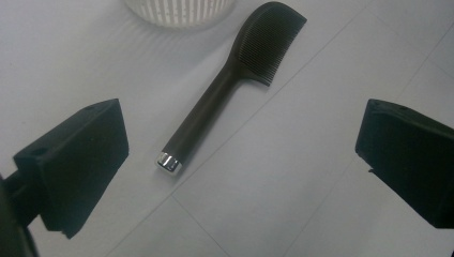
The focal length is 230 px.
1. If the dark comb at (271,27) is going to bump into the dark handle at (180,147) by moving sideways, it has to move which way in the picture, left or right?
Left.
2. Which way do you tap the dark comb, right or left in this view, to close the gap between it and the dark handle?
Left.
